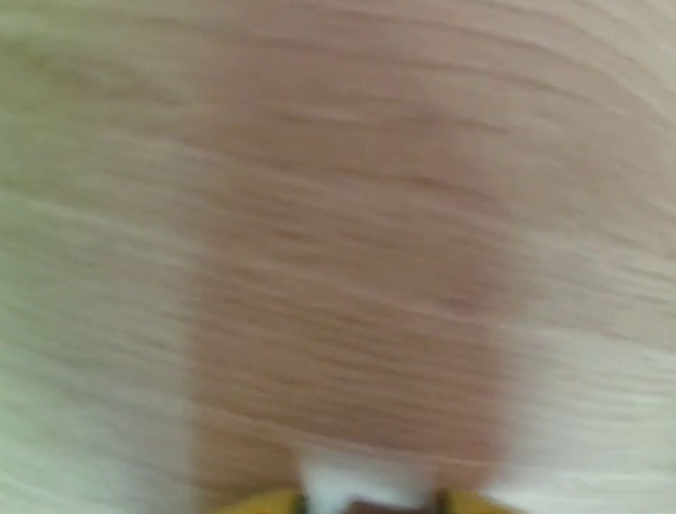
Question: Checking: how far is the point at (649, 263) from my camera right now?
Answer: Roughly 86 millimeters.

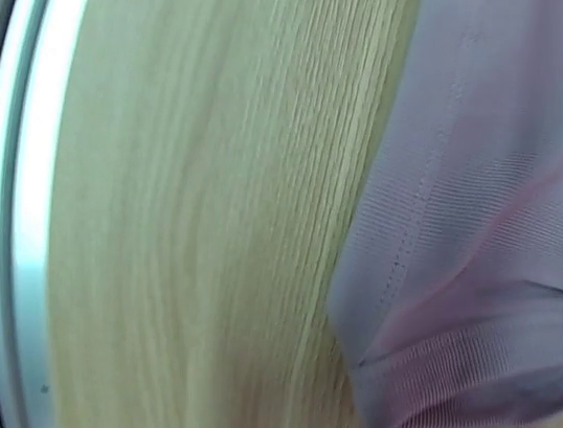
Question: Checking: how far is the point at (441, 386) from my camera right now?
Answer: Roughly 163 millimeters.

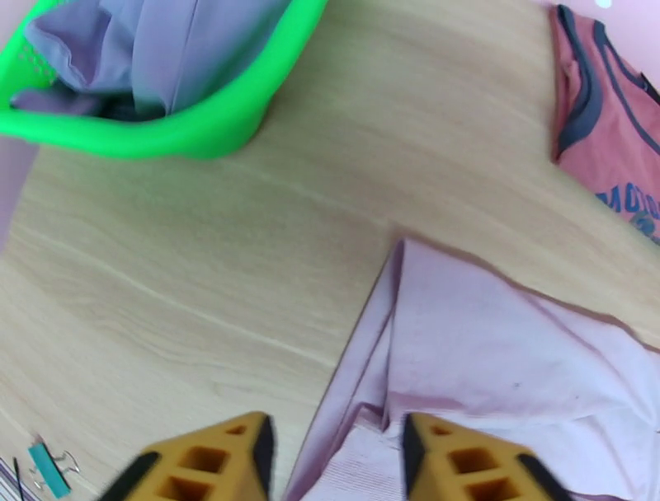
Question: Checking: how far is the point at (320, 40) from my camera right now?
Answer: Roughly 227 millimeters.

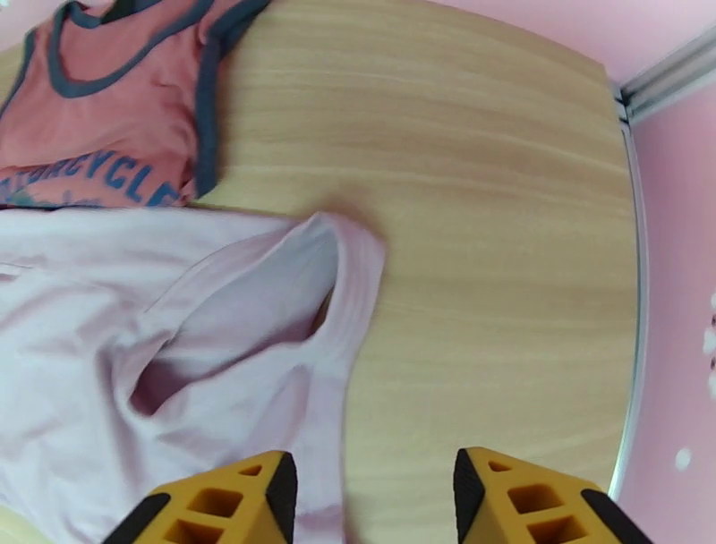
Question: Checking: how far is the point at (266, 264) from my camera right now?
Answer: Roughly 242 millimeters.

